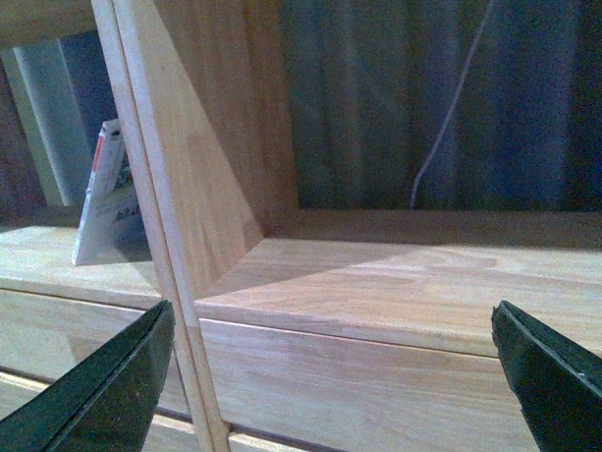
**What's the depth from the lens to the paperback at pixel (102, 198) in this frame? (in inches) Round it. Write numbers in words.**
Nineteen inches

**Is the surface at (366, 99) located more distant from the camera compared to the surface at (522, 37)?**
Yes

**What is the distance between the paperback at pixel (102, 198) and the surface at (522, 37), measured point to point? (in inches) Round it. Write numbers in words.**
Twenty-three inches

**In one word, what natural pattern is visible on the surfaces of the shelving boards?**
Woodgrain

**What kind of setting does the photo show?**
The photo shows a wooden shelving unit with a dark backdrop behind it.

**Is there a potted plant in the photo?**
No, there is not.

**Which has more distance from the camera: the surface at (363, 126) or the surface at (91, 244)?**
The surface at (363, 126)

